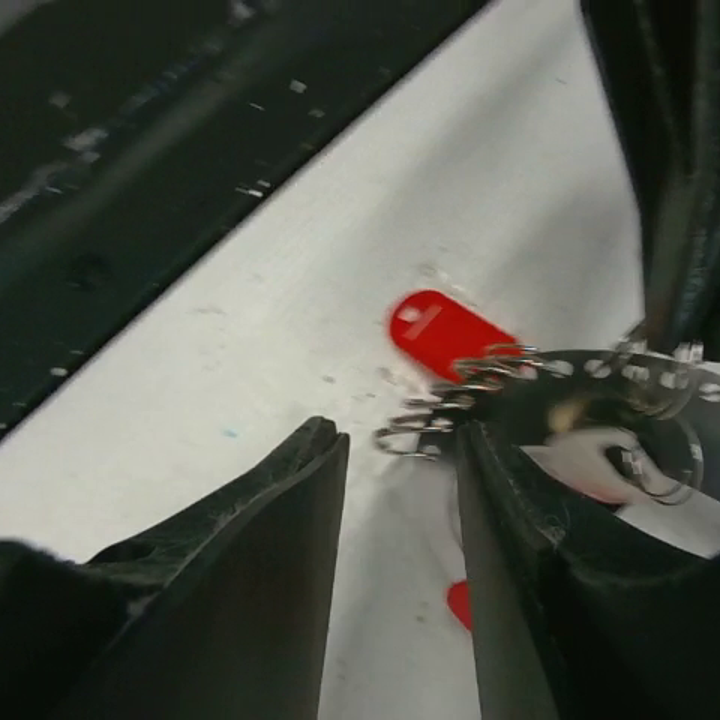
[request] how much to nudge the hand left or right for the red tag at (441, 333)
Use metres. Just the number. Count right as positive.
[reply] +0.012
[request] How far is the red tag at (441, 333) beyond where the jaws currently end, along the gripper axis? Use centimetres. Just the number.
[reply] 5.1
